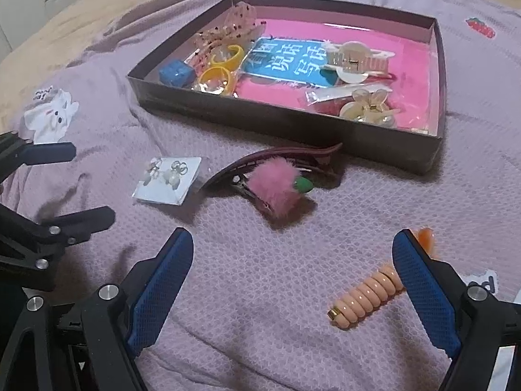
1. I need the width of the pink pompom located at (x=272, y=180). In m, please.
0.036 meters
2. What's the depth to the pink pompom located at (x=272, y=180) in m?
0.186 meters
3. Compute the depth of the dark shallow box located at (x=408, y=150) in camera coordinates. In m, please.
0.198 meters
